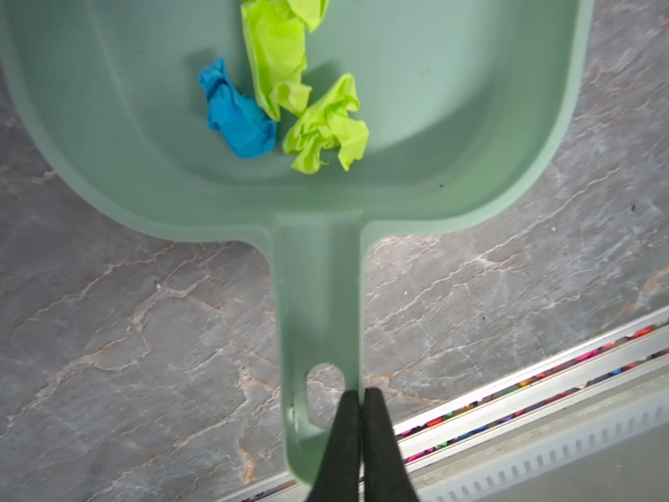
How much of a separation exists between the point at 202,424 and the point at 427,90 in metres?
0.20

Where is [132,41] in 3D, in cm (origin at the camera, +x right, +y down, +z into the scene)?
(-6.3, -6.1, 9.2)

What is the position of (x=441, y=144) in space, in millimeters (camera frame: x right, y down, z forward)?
(41, -38, 103)

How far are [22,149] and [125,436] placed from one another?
0.490 ft

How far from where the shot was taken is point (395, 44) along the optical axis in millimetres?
94

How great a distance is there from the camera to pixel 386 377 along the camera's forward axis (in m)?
0.17

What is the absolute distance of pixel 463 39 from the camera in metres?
0.09

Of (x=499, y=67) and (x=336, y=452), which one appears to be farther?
(x=499, y=67)

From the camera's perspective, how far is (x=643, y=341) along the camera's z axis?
0.574ft

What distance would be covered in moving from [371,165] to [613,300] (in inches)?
6.46

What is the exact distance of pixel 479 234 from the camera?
0.419 feet

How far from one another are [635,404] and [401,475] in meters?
0.27

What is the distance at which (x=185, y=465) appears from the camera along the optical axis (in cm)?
19.0

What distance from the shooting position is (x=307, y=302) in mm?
91

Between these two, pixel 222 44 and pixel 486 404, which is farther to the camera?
pixel 486 404

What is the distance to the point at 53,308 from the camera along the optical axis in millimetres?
133

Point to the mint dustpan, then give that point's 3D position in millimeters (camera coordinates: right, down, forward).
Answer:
[449,131], at (43, -42, 102)

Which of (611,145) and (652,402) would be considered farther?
(652,402)
